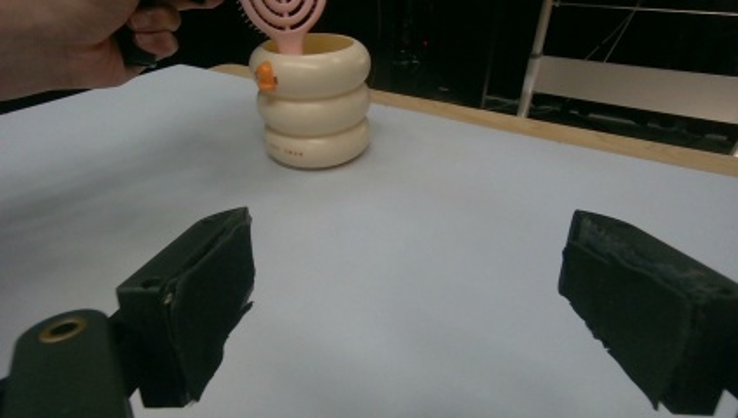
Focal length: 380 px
From the cream ringed cup at [314, 105], how far is the point at [347, 326]?

My estimate is 18.0 centimeters.

Less than 60 centimeters from the camera: is that where the cream ringed cup at [314, 105] is? Return a boolean.

true

From where this photo was taken, how far away is the point at [369, 119]?

Approximately 43.6 centimeters.

